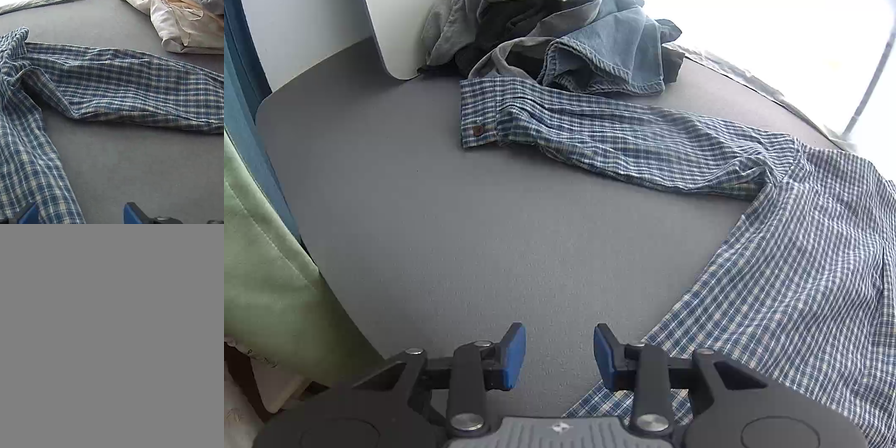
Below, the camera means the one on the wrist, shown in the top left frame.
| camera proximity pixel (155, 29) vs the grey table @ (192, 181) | the grey table @ (192, 181) |
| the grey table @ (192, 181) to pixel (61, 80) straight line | 213 mm |
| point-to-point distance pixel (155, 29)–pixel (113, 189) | 348 mm |
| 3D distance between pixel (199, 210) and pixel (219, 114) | 122 mm |
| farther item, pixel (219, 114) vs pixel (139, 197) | pixel (219, 114) |
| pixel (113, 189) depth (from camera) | 226 mm |
